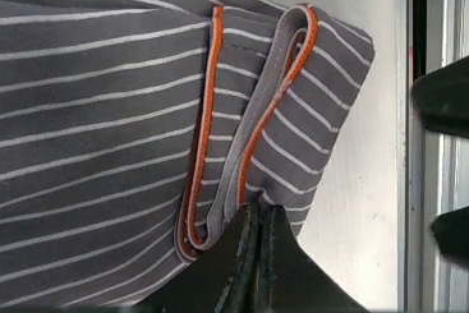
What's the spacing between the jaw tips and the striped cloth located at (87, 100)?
2.3 inches
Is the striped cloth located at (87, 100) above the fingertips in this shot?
yes
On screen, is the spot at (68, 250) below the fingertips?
yes
